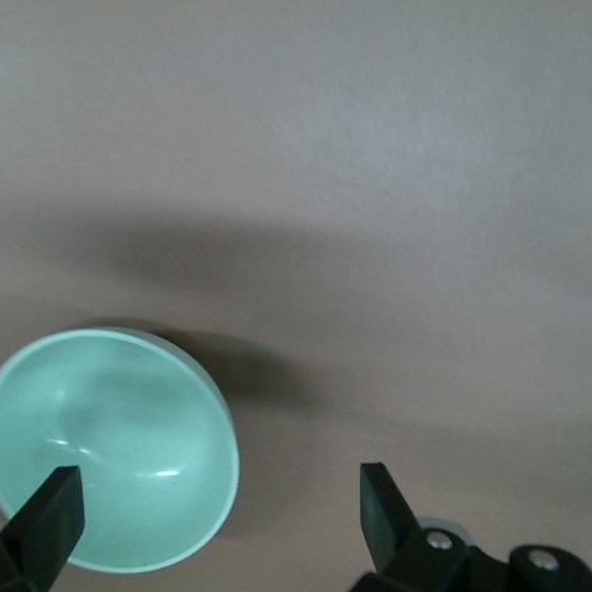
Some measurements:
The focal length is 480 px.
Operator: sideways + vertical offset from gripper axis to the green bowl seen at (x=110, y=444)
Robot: left: 0.076 meters; down: 0.043 meters
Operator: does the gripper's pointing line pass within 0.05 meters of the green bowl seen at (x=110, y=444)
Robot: no
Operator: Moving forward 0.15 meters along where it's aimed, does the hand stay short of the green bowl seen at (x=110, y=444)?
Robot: no
